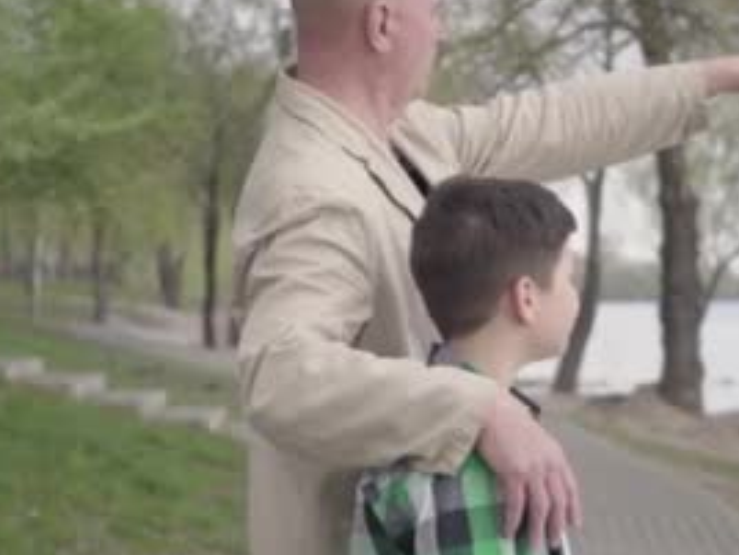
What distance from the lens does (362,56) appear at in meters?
2.37

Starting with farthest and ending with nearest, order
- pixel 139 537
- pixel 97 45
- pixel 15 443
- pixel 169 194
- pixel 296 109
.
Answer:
pixel 169 194, pixel 97 45, pixel 15 443, pixel 139 537, pixel 296 109

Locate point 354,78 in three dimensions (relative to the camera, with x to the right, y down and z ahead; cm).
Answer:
(-2, -32, 238)

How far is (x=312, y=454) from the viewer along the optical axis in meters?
2.00

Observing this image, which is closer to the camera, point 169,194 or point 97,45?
point 97,45

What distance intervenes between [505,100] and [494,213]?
2.90 feet

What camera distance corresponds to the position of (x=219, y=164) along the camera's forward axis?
38326 mm

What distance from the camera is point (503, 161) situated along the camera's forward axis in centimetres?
292

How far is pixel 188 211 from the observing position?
149 ft

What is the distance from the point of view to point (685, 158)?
25.3 metres

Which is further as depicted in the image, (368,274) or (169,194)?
(169,194)

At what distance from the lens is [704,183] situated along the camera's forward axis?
33573mm

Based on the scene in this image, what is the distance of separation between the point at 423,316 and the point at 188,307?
73803 millimetres

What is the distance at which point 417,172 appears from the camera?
2.54m

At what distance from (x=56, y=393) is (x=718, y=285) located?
25.0m

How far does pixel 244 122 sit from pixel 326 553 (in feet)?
116

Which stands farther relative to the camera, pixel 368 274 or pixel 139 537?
pixel 139 537

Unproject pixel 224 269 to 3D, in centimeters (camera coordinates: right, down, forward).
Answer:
(-559, -32, 5640)

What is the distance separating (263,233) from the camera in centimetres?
217

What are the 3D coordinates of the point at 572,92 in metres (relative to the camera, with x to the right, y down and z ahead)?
(0.40, -0.37, 2.92)

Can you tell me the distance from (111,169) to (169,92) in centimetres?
496

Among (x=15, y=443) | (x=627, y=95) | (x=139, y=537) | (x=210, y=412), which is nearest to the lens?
(x=627, y=95)

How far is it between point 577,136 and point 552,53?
19.0 meters
